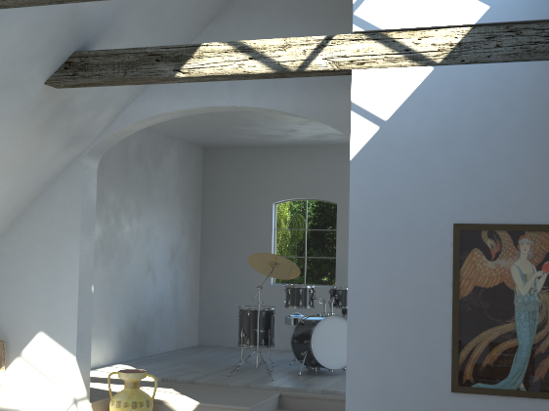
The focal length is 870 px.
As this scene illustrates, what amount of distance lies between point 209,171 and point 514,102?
796 cm

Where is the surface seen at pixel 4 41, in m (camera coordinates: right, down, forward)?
(-1.79, -1.09, 5.74)

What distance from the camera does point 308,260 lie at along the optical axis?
12489 millimetres

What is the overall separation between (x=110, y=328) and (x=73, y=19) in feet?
16.8

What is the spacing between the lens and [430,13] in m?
5.56

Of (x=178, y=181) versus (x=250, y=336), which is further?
(x=178, y=181)

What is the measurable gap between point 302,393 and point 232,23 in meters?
3.74

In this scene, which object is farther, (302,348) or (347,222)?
(347,222)

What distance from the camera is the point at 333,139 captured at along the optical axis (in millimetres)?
11712

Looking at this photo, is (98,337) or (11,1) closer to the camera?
(11,1)

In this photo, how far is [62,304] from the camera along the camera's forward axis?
771 centimetres

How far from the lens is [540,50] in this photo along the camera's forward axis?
211 inches

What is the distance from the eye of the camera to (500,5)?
543 centimetres

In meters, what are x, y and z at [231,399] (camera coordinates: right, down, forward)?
(-0.42, 1.85, 8.24)

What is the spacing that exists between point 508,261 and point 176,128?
6.45 metres

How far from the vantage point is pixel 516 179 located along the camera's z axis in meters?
5.33

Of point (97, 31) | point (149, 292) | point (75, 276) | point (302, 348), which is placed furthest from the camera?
point (149, 292)

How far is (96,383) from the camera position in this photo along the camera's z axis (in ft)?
29.7

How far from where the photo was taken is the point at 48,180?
7713 millimetres

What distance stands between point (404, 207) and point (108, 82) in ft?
7.81

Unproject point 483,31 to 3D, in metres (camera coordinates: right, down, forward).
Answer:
(1.31, -1.09, 5.47)

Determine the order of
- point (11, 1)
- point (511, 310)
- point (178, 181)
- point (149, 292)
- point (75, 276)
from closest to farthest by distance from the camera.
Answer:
point (11, 1) < point (511, 310) < point (75, 276) < point (149, 292) < point (178, 181)

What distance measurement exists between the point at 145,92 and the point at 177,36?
63 cm
